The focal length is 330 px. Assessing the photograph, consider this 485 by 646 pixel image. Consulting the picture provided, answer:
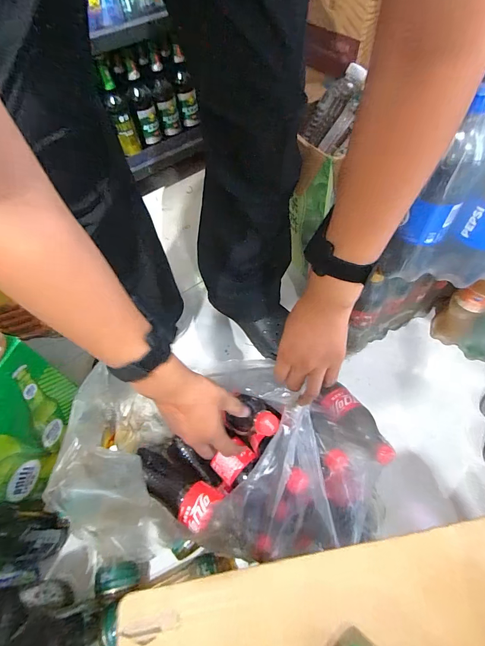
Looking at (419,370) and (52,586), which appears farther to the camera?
(419,370)

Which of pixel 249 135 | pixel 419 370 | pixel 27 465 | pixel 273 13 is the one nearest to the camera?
pixel 273 13

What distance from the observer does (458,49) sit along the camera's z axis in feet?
0.640

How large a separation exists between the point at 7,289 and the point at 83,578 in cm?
53.1

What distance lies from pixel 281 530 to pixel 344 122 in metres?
0.682

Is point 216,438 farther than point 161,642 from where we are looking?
Yes

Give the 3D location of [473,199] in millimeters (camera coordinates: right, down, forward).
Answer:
(280, -150, 402)

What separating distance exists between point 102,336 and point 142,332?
0.121ft

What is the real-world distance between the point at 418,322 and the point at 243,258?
1.465 feet

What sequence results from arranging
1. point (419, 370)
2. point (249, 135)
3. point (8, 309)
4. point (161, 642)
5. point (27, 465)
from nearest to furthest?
point (161, 642) → point (249, 135) → point (27, 465) → point (8, 309) → point (419, 370)

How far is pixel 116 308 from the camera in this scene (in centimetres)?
28.5

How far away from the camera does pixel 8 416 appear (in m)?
0.482

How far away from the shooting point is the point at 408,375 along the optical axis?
70.7cm

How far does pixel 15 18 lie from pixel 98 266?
9.88 inches

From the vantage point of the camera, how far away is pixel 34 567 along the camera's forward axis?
20.61 inches

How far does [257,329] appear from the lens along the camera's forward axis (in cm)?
72.6

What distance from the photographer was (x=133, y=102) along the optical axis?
866 millimetres

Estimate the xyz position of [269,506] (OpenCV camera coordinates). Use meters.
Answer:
(0.034, 0.235, 0.435)

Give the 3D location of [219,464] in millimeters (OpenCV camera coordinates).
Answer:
(-34, 214, 511)

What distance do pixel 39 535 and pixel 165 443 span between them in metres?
0.226

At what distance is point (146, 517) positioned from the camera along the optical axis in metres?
0.419

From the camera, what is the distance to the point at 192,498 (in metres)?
0.472

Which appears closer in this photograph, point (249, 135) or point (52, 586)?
point (249, 135)
